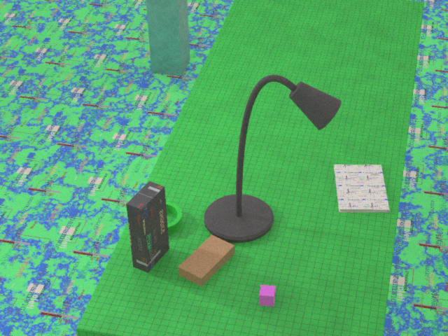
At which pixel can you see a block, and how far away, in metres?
(267, 295), 1.825 metres

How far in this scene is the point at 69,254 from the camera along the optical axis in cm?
328.6

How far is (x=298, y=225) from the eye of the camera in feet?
6.696

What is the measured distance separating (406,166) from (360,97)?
1284 mm

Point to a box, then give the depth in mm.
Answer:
(148,226), 1860 mm

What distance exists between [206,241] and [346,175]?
418mm

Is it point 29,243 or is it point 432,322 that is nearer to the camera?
point 432,322

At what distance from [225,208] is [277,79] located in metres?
0.403

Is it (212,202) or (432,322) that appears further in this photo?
(432,322)

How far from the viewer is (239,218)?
203.4 centimetres

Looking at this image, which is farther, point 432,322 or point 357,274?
point 432,322

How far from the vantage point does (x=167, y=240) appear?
1.963 meters

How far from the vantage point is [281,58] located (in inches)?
103.31

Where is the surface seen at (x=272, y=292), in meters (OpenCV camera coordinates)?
(0.101, 0.258, 1.831)

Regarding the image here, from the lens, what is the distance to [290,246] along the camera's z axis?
1.984 meters

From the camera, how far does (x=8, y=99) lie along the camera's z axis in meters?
4.113

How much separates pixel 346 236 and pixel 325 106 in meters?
0.366

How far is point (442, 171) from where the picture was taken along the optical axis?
143.27 inches

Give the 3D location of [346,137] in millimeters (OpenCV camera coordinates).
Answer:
(320, -79, 2306)
